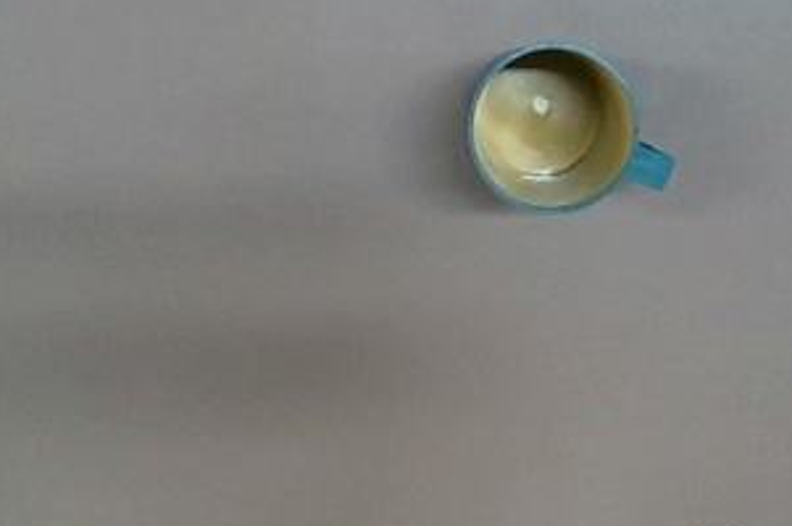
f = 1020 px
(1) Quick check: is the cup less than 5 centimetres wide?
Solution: no
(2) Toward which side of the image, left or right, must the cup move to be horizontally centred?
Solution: left
